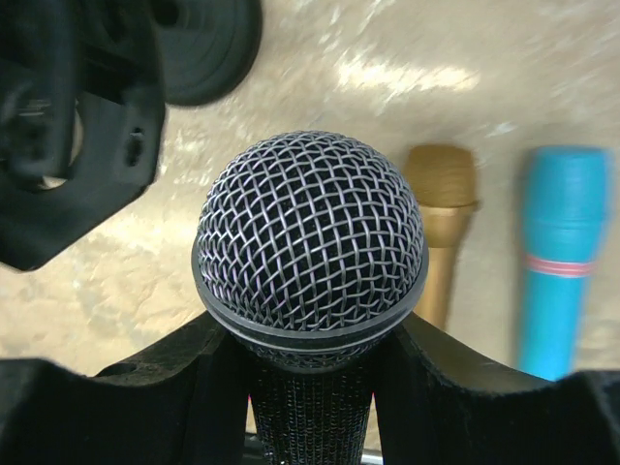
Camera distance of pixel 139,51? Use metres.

0.130 m.

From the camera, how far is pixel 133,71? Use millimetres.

129 mm.

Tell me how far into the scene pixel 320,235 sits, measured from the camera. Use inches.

3.1 in.

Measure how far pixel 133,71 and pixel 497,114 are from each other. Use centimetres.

21.0 cm.

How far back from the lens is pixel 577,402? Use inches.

1.3 in.

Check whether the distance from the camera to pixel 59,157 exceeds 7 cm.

Yes.

